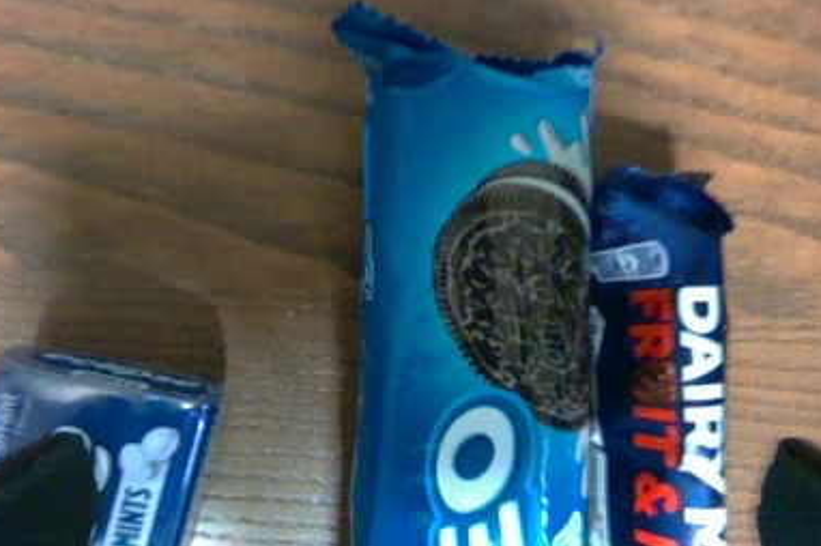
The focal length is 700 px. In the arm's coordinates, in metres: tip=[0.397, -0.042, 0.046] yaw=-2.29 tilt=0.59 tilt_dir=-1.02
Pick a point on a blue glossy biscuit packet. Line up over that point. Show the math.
Blue glossy biscuit packet: pixel (476, 375)
Going straight down, the gripper lands at: (391, 443)
Gap right in the picture: about 0.014 m
Gap up in the picture: about 0.012 m
Picture right, in the arm's axes = (cos(yaw), sin(yaw)) = (cos(-2.29), sin(-2.29)) = (-0.659, -0.752)
Picture up, in the arm's axes = (-sin(yaw), cos(yaw)) = (0.752, -0.659)
Move = gap right * picture right + gap up * picture up = 0.014 * (-0.659, -0.752) + 0.012 * (0.752, -0.659) = (0.000, -0.018) m
Goal = tip + move = (0.397, -0.042) + (0.000, -0.018) = (0.397, -0.060) m
Length of the move = sqrt(0.000^2 + (-0.018)^2) = 0.018 m
Lined up before the move (within 0.02 m)? 0.018 < 0.02, so yes
